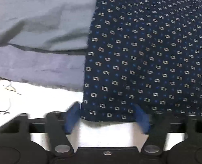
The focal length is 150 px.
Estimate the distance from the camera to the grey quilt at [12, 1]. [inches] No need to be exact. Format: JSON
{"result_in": 7}
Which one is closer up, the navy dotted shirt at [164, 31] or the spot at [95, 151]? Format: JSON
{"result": "spot at [95, 151]"}
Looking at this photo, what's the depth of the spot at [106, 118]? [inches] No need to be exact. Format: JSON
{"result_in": 6}
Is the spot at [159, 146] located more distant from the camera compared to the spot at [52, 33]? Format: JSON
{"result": false}
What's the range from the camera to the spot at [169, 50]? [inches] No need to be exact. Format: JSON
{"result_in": 7}
